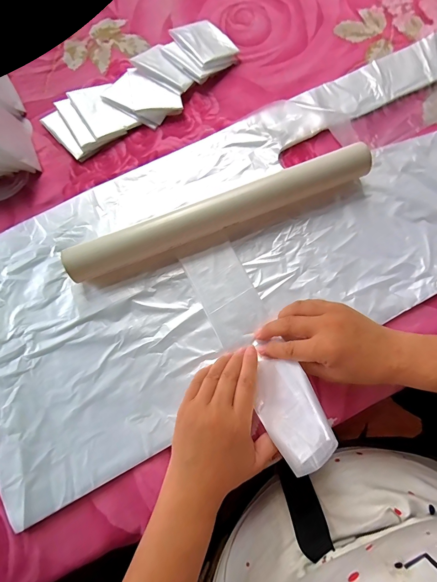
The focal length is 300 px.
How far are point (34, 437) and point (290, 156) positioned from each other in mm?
436

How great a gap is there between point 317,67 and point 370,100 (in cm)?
8.8

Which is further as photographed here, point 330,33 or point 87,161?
point 330,33

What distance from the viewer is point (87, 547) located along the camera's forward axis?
29.3 centimetres

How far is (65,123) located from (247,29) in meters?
0.291

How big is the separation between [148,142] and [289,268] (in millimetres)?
246

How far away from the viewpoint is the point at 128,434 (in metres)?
0.306

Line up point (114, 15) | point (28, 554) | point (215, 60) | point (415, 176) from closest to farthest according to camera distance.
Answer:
point (28, 554)
point (415, 176)
point (215, 60)
point (114, 15)

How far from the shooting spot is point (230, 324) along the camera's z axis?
1.092ft

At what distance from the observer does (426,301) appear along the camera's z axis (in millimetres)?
333

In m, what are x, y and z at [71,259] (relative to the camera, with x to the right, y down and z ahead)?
(-0.153, -0.033, 0.310)

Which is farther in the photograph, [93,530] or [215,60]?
[215,60]

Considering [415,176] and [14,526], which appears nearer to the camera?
[14,526]

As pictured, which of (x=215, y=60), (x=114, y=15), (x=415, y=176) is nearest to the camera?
(x=415, y=176)

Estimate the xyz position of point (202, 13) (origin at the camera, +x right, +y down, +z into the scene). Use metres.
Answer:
(-0.023, -0.409, 0.438)

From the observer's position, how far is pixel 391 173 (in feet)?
1.199

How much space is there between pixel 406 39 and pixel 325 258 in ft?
1.149

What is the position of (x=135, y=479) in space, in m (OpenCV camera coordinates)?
(-0.083, 0.190, 0.300)

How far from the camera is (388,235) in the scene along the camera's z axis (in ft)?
1.155

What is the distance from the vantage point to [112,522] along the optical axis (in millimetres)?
296

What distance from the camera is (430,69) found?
396 mm

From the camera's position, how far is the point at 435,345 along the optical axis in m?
0.268

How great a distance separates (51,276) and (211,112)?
0.293 m
